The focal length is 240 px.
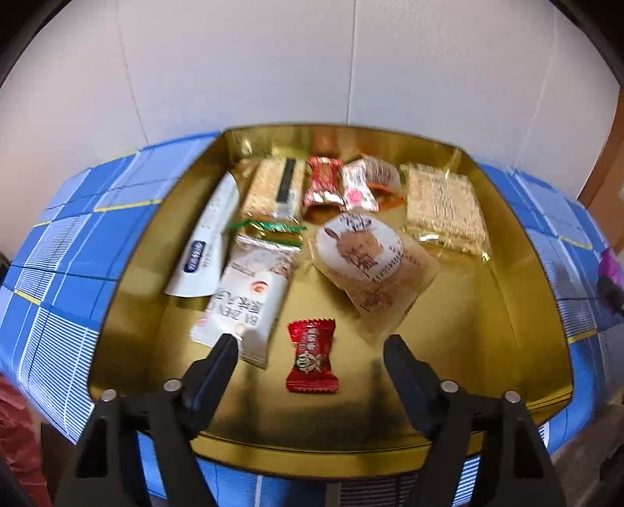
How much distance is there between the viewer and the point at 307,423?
114 millimetres

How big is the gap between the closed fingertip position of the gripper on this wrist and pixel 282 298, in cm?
3.4

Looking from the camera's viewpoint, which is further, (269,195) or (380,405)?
(269,195)

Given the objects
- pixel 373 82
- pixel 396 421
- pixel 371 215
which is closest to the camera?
pixel 396 421

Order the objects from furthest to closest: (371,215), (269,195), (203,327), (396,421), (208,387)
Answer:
1. (269,195)
2. (371,215)
3. (203,327)
4. (396,421)
5. (208,387)

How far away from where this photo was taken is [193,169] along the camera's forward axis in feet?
0.579

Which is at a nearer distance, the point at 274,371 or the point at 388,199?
the point at 274,371

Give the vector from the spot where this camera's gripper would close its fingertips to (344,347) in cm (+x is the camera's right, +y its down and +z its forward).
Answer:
(2.1, 1.1, 0.9)

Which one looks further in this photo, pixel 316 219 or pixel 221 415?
pixel 316 219

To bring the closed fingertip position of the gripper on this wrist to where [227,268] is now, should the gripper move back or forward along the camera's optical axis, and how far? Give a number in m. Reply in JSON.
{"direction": "forward", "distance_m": 0.021}

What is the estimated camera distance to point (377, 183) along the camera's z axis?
0.677ft

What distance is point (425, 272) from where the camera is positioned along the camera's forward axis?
5.63 inches

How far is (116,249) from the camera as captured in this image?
0.615 ft

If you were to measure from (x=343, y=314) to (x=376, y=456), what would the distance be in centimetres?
9.2

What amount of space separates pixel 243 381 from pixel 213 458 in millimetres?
53

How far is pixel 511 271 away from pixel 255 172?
0.251 metres

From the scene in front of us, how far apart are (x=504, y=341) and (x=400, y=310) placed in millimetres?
100

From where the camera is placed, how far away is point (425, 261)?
0.146 m

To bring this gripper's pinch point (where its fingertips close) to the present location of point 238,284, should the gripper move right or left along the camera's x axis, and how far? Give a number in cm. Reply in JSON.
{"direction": "left", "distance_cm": 4.5}

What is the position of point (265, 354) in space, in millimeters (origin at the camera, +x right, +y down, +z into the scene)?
(-26, 48, 132)

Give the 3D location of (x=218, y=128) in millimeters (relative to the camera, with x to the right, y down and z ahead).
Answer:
(-161, -253, 348)

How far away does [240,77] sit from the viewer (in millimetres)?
274

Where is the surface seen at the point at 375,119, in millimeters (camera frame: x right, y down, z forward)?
(111, -255, 333)

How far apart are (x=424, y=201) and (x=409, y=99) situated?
263 mm

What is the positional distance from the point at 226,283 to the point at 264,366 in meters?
0.057

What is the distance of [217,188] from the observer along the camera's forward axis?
0.211 metres

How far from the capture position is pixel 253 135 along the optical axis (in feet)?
0.745
